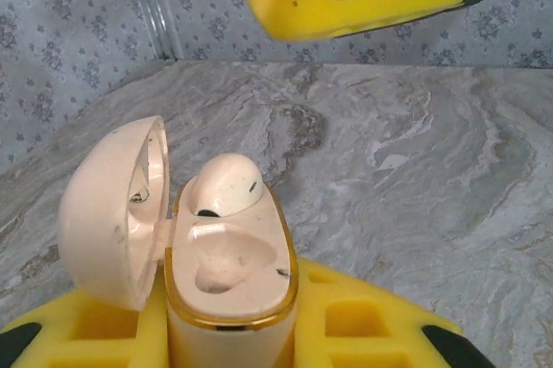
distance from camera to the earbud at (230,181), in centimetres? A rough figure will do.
Its depth is about 8 cm.
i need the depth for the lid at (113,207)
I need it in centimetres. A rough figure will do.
It's about 6 cm away.
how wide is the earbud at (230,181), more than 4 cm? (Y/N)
N
